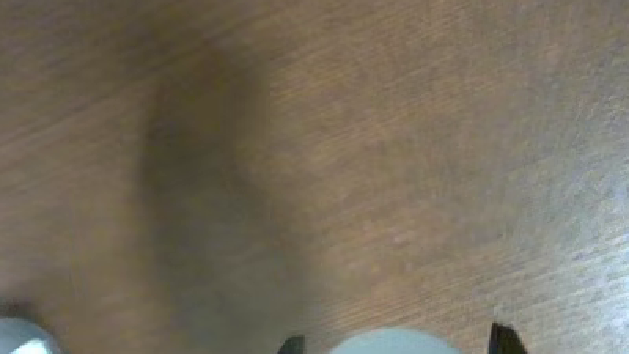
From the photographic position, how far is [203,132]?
7.12 inches

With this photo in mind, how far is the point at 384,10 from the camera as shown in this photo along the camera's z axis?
160 millimetres

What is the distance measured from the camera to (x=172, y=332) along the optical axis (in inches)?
7.99

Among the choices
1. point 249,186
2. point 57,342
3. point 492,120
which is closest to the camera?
point 492,120

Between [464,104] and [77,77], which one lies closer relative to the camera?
[464,104]

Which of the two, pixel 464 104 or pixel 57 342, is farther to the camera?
pixel 57 342

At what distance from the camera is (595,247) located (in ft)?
0.54

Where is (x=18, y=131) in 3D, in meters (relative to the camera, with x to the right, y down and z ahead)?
(-0.105, -0.016, 0.193)

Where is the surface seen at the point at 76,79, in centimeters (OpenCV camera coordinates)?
(-8.1, -3.4, 18.4)

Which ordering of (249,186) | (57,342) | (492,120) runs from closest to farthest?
1. (492,120)
2. (249,186)
3. (57,342)

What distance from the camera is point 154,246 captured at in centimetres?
19.5

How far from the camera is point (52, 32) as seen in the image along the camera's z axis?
7.15 inches

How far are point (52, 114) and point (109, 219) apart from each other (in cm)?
4.2

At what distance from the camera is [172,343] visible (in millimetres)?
204

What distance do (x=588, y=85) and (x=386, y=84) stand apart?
0.07 metres

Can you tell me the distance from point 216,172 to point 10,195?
0.264 feet

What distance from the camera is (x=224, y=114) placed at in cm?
17.8

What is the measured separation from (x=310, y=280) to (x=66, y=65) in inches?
4.45

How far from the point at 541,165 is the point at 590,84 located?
0.03 meters

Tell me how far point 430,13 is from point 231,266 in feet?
0.37

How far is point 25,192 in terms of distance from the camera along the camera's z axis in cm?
19.9

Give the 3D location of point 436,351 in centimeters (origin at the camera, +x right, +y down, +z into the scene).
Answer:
(2.0, 2.8, 8.1)

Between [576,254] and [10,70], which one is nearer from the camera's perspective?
[576,254]
